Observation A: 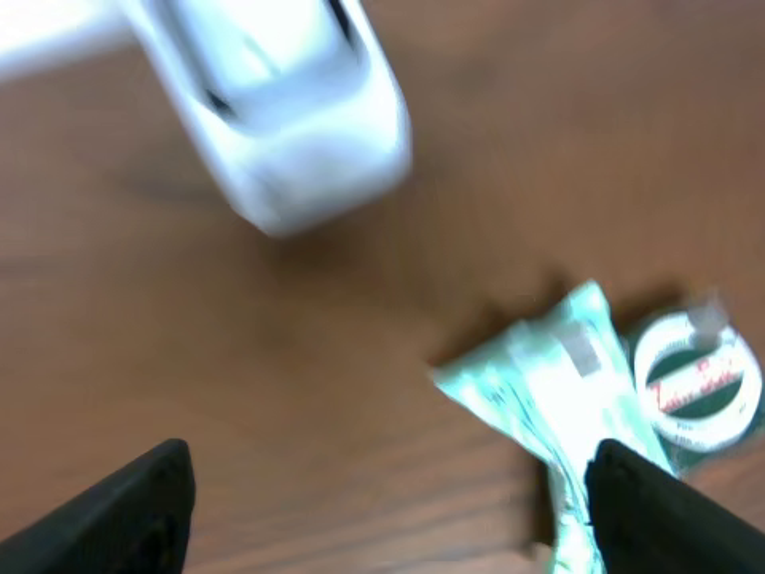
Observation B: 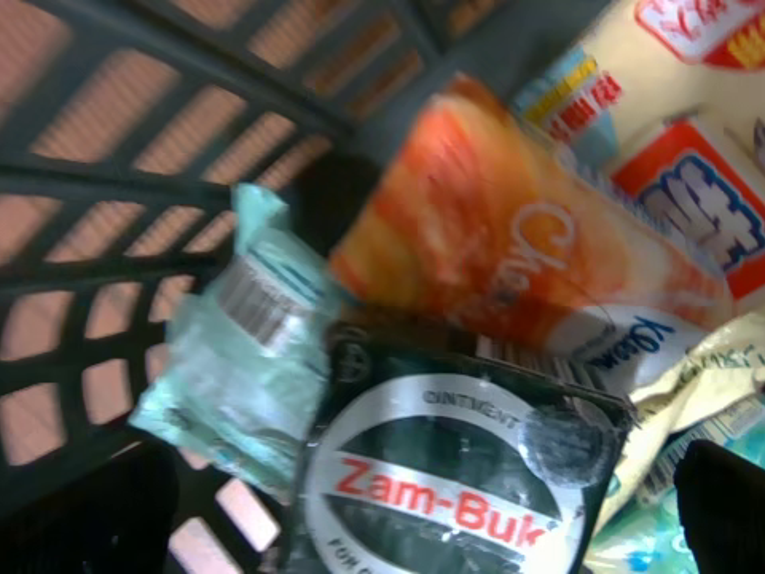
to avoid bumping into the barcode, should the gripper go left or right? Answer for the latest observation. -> Right
